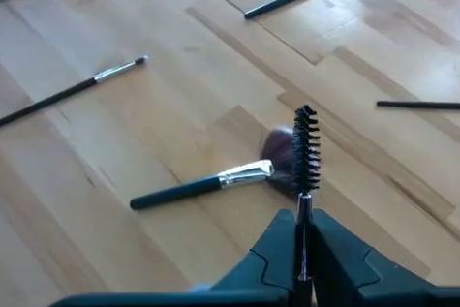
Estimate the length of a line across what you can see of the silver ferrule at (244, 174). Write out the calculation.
True size ≈ 4.5 cm
Opposite edges: (220, 182), (272, 167)
Apparent size = sqrt((272 - 220)^2 + (182 - 167)^2) = 54 px
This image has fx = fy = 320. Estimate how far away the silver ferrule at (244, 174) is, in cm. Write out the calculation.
Depth = focal length * true size / apparent size = 320 * 4.5 / 54 = 26.7 cm
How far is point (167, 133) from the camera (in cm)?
28.3
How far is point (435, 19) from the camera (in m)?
0.36
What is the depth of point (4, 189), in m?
0.26
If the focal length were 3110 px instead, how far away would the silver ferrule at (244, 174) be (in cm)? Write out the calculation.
Depth = focal length * true size / apparent size = 3110 * 4.5 / 54 = 259.2 cm
